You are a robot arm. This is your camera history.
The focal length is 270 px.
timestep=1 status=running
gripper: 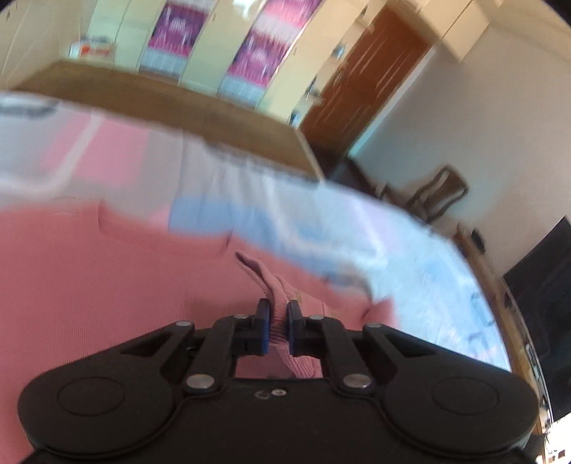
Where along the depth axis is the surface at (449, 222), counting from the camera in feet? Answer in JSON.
{"value_ft": 7}
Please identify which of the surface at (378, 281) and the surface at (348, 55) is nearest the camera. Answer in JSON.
{"value": "surface at (378, 281)"}
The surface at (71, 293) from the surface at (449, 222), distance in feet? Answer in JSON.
{"value_ft": 9}
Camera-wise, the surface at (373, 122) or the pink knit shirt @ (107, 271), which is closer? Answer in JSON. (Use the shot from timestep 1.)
{"value": "pink knit shirt @ (107, 271)"}
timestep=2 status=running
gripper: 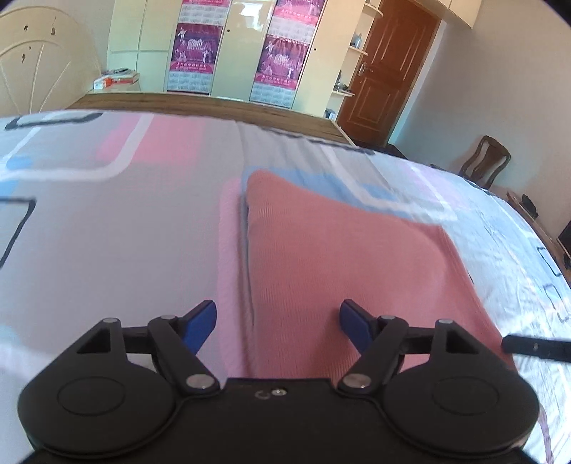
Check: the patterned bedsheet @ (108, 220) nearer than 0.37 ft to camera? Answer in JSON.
{"value": false}
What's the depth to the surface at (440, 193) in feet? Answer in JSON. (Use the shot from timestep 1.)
{"value_ft": 7}
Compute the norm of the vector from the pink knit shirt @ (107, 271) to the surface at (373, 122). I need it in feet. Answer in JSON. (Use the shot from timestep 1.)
{"value_ft": 12}
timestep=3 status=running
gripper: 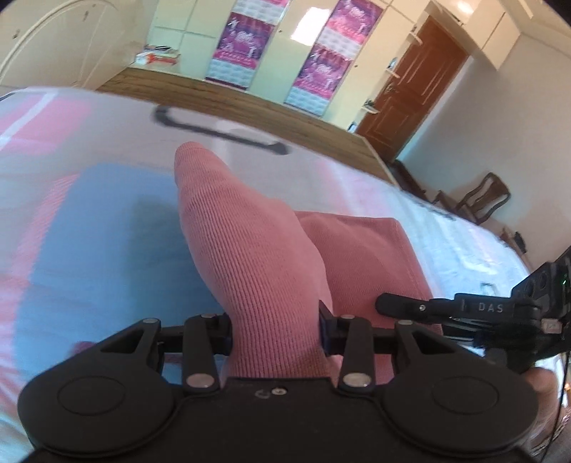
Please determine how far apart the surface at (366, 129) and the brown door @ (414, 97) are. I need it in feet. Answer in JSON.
{"value_ft": 3}
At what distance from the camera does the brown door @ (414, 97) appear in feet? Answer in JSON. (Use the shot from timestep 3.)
{"value_ft": 9}
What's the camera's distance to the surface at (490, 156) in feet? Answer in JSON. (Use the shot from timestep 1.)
{"value_ft": 6}
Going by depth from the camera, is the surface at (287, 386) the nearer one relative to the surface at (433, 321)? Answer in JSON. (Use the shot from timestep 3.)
{"value": true}
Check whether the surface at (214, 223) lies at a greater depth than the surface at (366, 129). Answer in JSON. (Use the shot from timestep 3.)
{"value": false}
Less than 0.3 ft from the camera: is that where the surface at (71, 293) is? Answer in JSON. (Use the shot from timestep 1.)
{"value": false}
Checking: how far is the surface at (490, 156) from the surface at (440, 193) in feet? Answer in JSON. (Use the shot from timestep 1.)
{"value_ft": 2}
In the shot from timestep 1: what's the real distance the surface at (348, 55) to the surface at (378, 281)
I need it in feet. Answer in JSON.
{"value_ft": 10}
